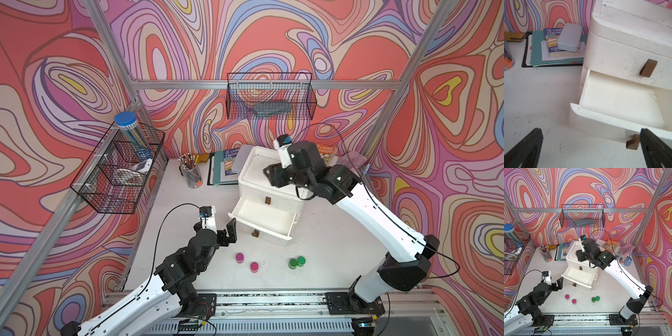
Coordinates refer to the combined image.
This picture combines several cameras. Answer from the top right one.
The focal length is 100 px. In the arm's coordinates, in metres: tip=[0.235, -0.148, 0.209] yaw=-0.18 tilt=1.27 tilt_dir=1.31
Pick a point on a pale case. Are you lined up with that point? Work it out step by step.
Pale case: at (569, 37)
Where the gripper would land if lowered straight down: (573, 163)
Error right in the image ≈ -0.085 m
Error up in the image ≈ 0.399 m
Image right, in the arm's axes = (cos(yaw), sin(yaw)) = (cos(-0.18), sin(-0.18)) = (0.984, -0.179)
Image up, in the arm's axes = (-sin(yaw), cos(yaw)) = (0.179, 0.984)
Move = error right × image right + error up × image up = -0.085 × (0.984, -0.179) + 0.399 × (0.179, 0.984) = (-0.012, 0.408) m
Target = tip + move = (0.235, -0.148) + (-0.012, 0.408) = (0.223, 0.260) m
Distance to move = √((-0.012)² + 0.408²) = 0.408 m
Lined up (within 0.02 m)? 0.408 ≥ 0.02, so no
